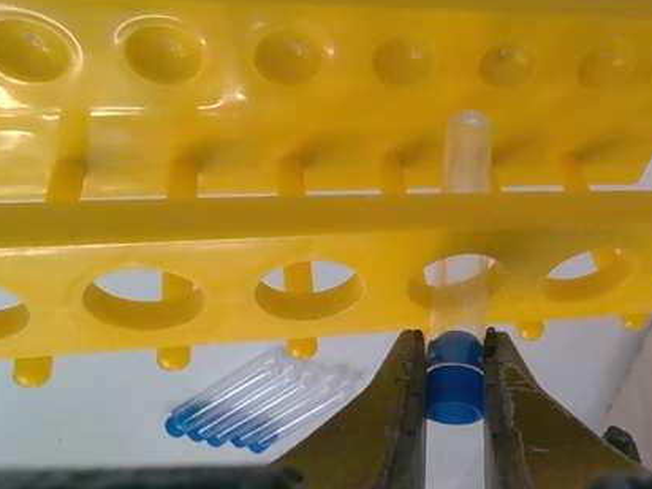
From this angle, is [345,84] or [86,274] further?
[345,84]

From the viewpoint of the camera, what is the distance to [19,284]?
13.6cm

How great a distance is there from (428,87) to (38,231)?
10.3cm

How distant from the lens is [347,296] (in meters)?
0.150

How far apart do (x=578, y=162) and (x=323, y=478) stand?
0.170 metres

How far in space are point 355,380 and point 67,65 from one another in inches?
9.83

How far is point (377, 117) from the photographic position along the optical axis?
19.2cm

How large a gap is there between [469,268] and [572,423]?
62mm

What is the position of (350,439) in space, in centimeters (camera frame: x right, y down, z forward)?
(0.3, 2.5, 8.7)

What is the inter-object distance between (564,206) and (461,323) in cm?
3.3

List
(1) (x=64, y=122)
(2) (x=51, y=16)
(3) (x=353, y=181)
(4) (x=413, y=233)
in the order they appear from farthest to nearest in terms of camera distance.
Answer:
(3) (x=353, y=181) > (1) (x=64, y=122) > (2) (x=51, y=16) > (4) (x=413, y=233)

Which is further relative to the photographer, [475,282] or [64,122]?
[64,122]

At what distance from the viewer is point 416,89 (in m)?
0.185

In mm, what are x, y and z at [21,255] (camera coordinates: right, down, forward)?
(-51, 2, 130)

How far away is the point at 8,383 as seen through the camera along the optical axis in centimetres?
34.4

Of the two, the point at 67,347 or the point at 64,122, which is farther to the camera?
the point at 64,122

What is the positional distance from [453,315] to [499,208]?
0.024 meters

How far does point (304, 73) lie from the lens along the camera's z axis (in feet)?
0.594

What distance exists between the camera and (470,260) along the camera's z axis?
5.74 inches

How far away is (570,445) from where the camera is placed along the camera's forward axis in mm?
79

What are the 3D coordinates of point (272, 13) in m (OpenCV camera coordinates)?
(-0.012, -0.055, 0.167)

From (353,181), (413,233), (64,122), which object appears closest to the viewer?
(413,233)

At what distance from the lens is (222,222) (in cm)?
13.6
